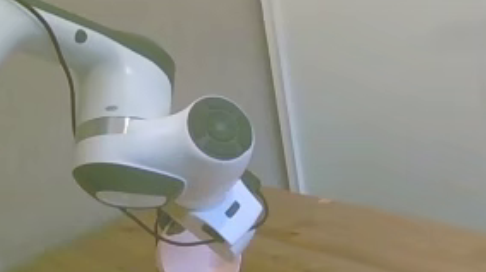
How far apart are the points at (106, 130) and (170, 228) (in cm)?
29.4
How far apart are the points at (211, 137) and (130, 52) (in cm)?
13.3
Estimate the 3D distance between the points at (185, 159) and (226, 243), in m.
0.164
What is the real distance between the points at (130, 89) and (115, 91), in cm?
1.5
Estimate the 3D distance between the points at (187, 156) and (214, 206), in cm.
12.4
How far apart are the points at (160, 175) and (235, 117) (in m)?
0.093
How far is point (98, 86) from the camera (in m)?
0.682
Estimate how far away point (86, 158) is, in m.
0.649
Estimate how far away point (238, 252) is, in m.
0.806
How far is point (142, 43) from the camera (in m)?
0.707
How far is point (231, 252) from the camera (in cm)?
80.2
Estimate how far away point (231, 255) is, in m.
0.813
